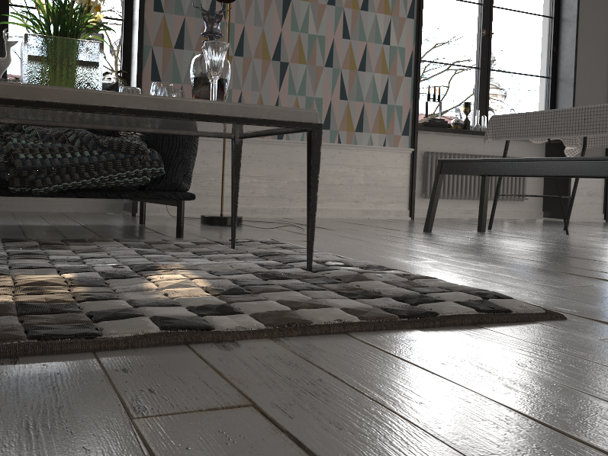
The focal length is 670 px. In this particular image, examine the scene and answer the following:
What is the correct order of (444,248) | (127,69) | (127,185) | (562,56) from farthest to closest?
(562,56)
(127,69)
(444,248)
(127,185)

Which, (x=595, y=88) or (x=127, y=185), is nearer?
(x=127, y=185)

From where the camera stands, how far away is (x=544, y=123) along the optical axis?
4122 mm

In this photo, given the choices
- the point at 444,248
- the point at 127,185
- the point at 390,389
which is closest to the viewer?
the point at 390,389

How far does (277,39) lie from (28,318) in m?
4.14

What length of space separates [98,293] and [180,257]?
79cm

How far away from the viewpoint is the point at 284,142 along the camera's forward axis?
5145 mm

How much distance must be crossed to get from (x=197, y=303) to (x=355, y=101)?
4.17 meters

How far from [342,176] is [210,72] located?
10.7 ft

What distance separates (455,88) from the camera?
4345cm

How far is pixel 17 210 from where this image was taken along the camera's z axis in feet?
15.2

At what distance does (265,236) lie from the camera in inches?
137

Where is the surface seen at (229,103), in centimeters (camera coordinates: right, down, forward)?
(-21, -35, 189)

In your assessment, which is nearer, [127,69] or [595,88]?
[127,69]

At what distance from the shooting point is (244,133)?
7.96 feet

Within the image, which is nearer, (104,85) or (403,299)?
(403,299)

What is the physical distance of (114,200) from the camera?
4.93 metres

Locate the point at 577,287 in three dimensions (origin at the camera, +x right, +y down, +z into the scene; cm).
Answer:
(84, 18, 207)

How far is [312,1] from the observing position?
16.9 feet

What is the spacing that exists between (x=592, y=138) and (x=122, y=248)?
3.64 metres

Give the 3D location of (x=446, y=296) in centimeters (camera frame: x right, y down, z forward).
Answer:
(34, 16, 164)

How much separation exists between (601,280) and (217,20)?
161 centimetres

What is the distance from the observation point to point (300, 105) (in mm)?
5199
